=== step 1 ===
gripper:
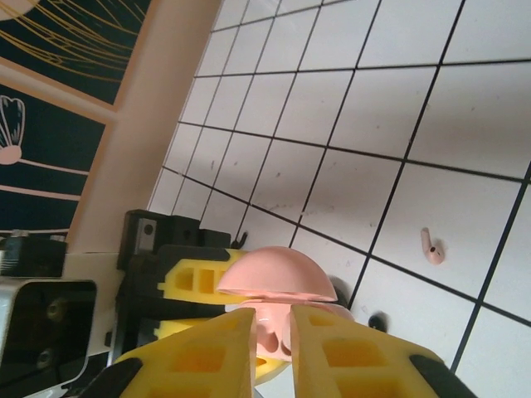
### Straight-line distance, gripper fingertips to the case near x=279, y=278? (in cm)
1.9 centimetres

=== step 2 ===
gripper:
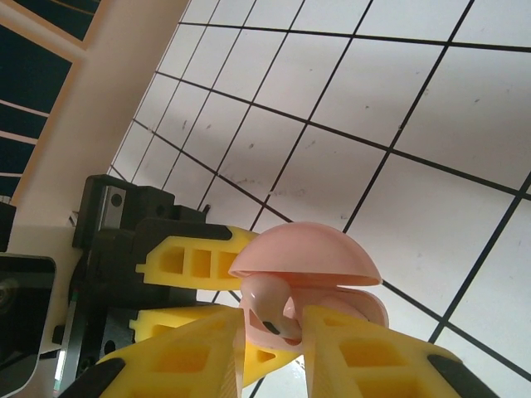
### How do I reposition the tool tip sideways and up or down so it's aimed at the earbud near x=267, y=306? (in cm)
Left 0.1 centimetres and up 0.2 centimetres

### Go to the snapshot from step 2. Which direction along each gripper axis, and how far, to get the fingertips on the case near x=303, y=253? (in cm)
Right 0.9 centimetres, up 1.6 centimetres and forward 1.2 centimetres

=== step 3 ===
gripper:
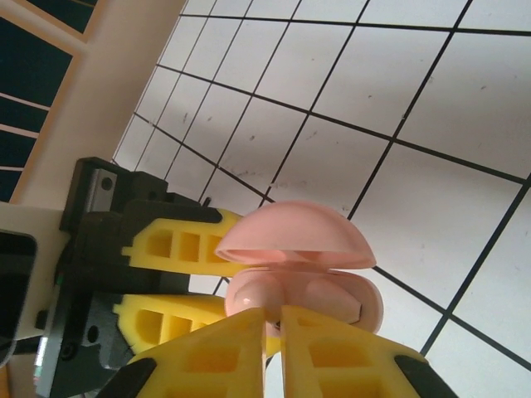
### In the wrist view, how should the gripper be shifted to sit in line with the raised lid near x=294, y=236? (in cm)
Right 0.6 centimetres and up 2.4 centimetres

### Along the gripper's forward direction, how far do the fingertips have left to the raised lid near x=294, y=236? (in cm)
0.8 centimetres

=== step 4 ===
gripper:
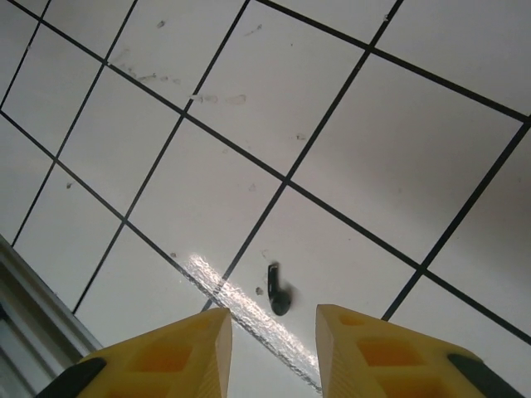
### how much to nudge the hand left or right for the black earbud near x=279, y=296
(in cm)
Right 0.7 centimetres

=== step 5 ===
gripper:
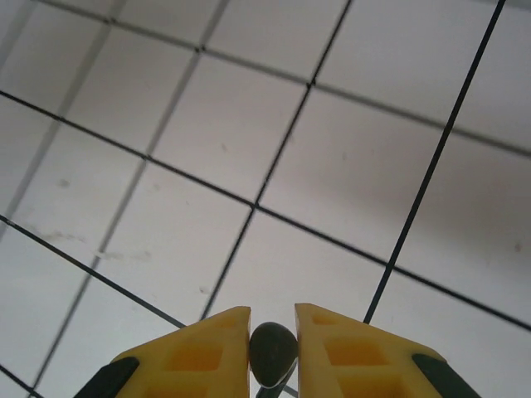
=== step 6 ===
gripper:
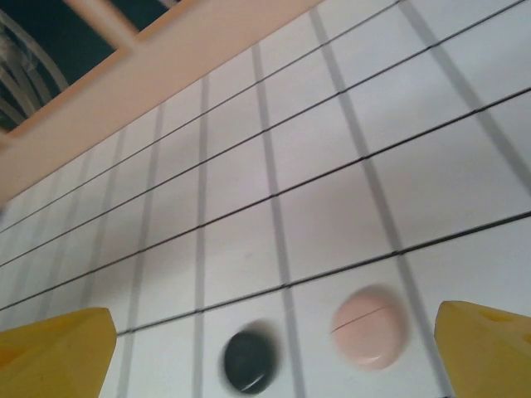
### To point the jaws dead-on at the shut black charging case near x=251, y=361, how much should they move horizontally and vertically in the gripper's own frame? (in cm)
Left 1.3 centimetres and down 15.7 centimetres

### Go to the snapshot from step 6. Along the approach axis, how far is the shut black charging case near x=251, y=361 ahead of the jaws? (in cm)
10.8 centimetres

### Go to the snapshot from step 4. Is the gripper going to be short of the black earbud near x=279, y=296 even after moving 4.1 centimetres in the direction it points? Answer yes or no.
Yes

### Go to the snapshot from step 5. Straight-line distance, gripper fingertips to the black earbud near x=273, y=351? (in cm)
0.8 centimetres

